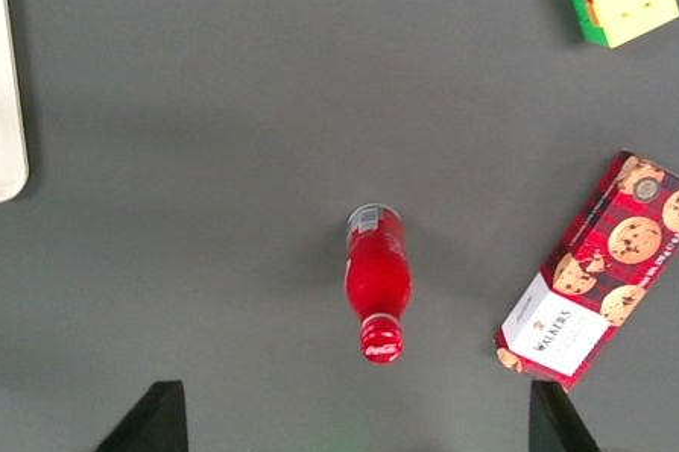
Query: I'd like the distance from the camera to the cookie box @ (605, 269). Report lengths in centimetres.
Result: Maybe 54.4 centimetres.
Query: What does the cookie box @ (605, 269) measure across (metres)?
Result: Somewhere near 0.093 metres.
